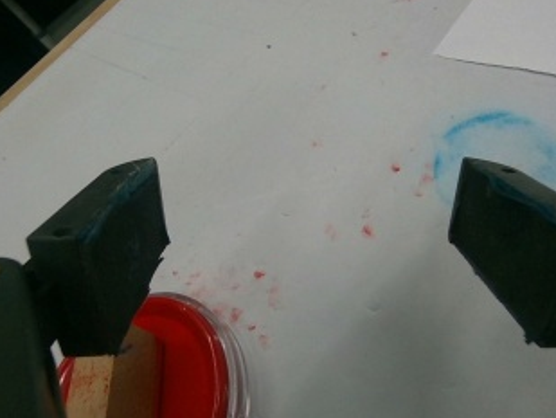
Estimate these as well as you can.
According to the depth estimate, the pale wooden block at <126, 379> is 12.1 cm from the camera.
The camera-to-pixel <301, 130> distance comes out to 18.8 cm.
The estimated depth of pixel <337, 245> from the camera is 14.8 cm.
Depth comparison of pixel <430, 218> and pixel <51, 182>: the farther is pixel <51, 182>.
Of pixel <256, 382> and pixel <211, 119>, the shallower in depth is pixel <256, 382>.
